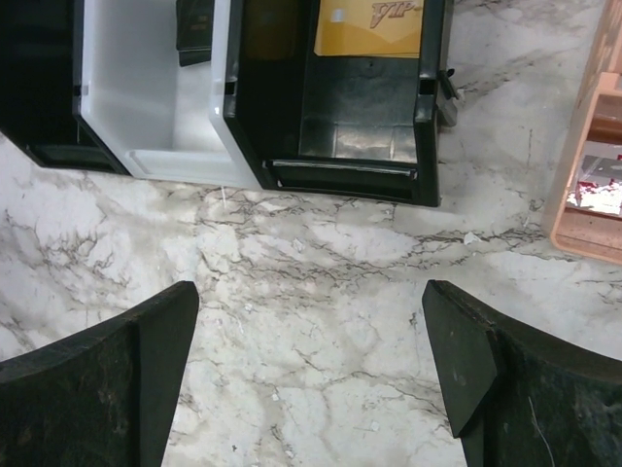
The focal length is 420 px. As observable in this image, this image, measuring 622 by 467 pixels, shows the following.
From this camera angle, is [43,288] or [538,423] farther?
[43,288]

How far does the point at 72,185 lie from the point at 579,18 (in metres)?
0.441

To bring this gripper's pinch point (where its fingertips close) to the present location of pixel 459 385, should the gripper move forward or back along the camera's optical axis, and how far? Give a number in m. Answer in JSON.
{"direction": "back", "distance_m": 0.038}

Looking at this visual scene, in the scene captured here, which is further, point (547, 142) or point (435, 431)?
point (435, 431)

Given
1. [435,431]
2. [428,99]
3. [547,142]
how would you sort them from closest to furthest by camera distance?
[428,99] → [547,142] → [435,431]

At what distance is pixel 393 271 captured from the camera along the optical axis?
0.936 ft

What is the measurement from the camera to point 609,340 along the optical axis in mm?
230

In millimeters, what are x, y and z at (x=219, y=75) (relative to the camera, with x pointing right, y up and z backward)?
(-52, 91, -244)

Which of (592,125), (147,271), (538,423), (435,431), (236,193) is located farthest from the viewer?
(147,271)

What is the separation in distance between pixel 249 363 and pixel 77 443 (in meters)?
0.274

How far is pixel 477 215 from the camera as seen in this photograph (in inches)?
10.19

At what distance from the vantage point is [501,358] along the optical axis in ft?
0.281

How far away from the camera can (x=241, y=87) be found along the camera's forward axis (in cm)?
24.2

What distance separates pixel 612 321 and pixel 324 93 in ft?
0.754

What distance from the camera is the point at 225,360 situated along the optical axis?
35.4 centimetres

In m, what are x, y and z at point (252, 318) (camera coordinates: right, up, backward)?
(-0.047, -0.068, -0.339)

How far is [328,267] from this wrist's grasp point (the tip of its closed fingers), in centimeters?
15.8

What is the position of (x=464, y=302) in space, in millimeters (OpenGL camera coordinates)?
(43, -19, -116)

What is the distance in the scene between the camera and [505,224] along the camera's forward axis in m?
0.252

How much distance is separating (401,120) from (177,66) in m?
0.201

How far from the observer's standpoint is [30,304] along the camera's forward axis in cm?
46.9

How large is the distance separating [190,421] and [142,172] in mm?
220

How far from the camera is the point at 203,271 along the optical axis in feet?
1.175

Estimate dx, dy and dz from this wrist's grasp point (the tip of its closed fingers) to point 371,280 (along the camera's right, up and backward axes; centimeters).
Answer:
(4.2, -1.4, -14.3)

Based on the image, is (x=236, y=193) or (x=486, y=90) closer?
(x=486, y=90)

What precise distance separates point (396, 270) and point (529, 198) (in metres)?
0.094

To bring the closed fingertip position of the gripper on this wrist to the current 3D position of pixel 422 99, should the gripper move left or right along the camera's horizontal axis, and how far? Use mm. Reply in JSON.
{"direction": "right", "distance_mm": 52}
